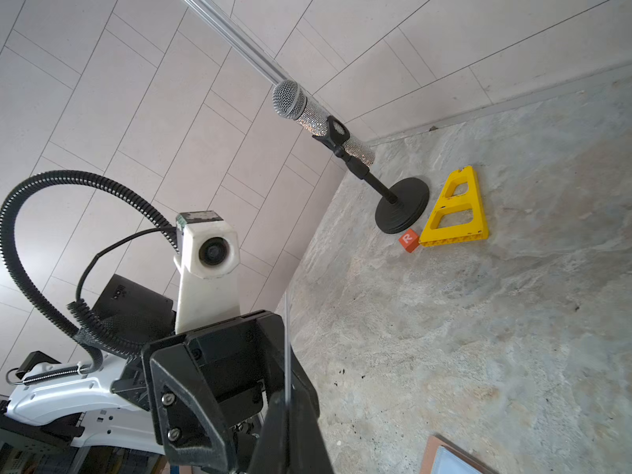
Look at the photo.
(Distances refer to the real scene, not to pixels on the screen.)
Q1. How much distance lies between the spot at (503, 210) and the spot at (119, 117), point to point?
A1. 816 mm

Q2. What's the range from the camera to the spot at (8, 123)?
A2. 538 mm

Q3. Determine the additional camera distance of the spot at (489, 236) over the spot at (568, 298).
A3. 98 mm

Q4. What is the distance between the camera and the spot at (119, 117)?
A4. 626 mm

